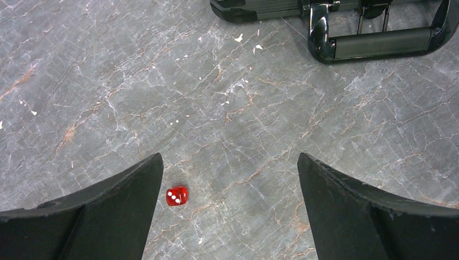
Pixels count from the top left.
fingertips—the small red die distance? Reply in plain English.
Distance from the claw tips to the small red die is estimated at 11.5 cm.
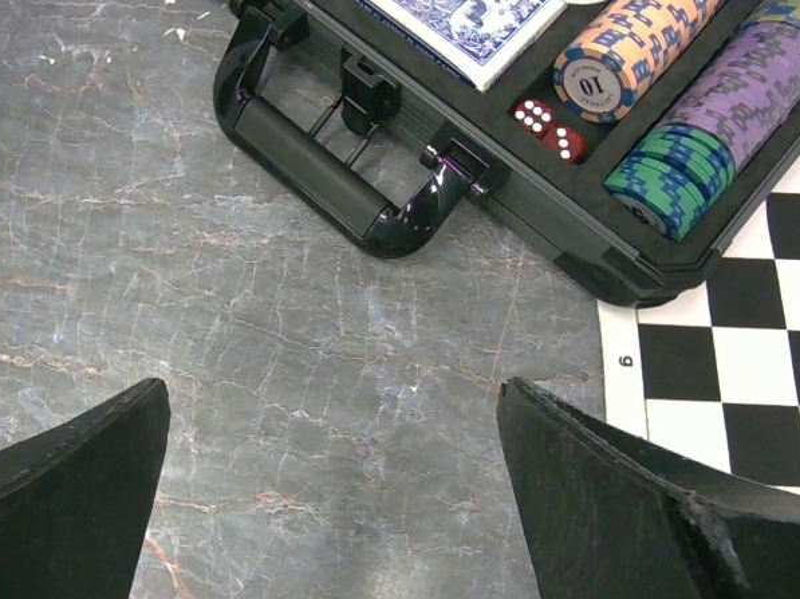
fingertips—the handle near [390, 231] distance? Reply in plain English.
Distance from the claw tips to the handle near [390, 231] is estimated at 13.5 cm.
